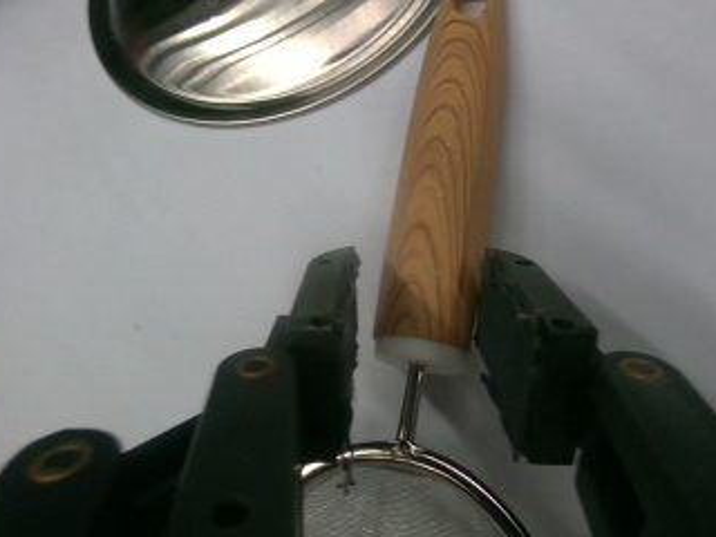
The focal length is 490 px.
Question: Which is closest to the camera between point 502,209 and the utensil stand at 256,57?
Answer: Point 502,209

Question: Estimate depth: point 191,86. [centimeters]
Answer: 16.4 cm

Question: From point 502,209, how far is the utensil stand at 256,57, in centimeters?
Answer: 9.4 cm

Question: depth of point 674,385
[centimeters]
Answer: 6.3 cm

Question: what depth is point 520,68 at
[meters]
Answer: 0.140 m

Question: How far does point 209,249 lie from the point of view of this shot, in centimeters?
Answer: 15.0 cm

